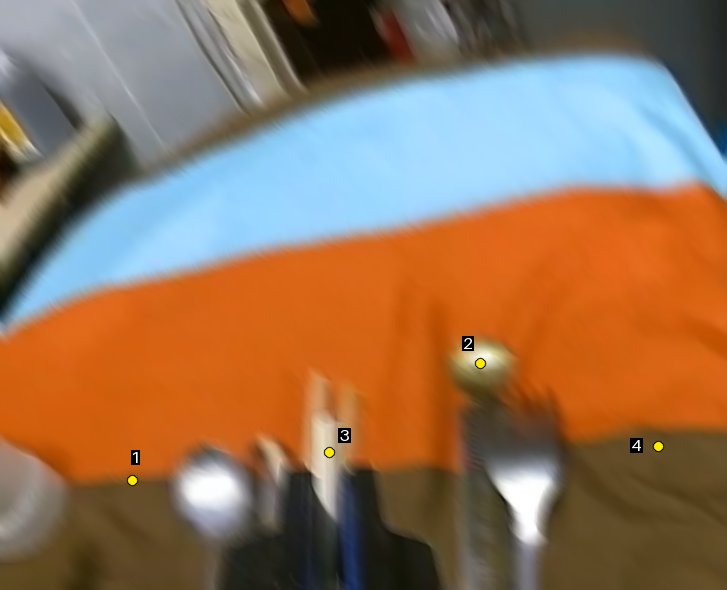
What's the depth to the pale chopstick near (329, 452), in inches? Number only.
4.7
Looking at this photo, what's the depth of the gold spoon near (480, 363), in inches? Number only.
10.5
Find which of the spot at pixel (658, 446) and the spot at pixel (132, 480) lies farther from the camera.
spot at pixel (132, 480)
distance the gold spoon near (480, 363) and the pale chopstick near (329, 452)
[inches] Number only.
6.2
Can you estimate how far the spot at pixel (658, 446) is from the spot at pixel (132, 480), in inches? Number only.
9.6
